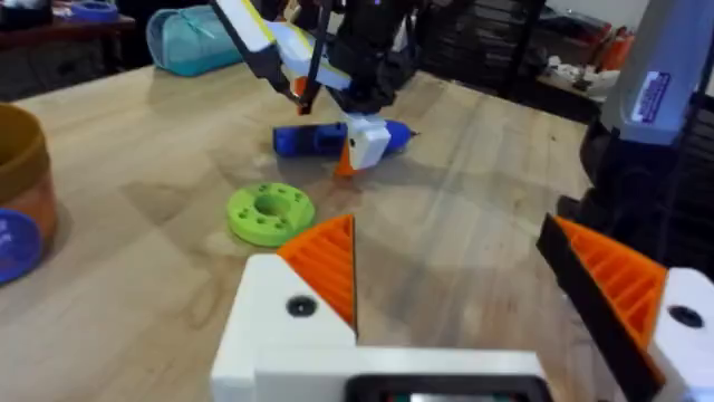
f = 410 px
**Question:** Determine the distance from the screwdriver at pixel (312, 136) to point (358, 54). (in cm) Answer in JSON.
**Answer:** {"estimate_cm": 15.7}

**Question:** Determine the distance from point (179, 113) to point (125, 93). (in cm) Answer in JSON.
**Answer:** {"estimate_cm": 10.0}

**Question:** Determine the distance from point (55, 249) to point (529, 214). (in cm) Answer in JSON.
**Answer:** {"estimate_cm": 52.4}

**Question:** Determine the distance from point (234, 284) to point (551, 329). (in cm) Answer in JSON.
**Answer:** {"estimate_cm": 29.1}

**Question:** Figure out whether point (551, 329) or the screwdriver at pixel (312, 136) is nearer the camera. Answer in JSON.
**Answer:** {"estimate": "point (551, 329)"}

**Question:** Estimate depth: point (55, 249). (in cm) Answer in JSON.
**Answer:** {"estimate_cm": 35.0}

